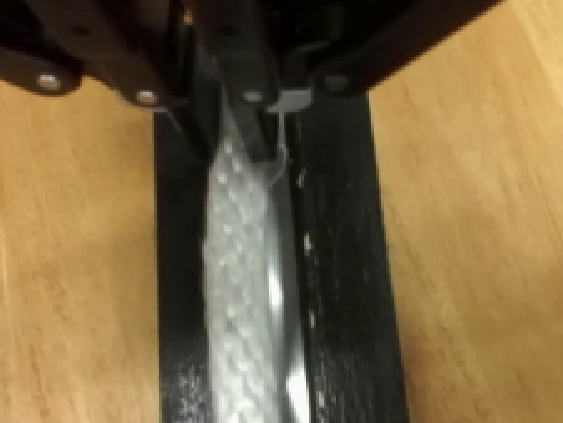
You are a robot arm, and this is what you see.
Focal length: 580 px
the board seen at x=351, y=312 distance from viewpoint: 167 millimetres
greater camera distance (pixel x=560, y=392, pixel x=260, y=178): pixel x=560, y=392
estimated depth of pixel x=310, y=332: 167 millimetres
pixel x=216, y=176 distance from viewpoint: 165 millimetres
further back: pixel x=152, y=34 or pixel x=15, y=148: pixel x=15, y=148
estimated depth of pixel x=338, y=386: 163 millimetres
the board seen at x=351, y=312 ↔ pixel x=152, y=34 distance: 94 millimetres
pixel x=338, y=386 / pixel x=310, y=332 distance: 16 millimetres
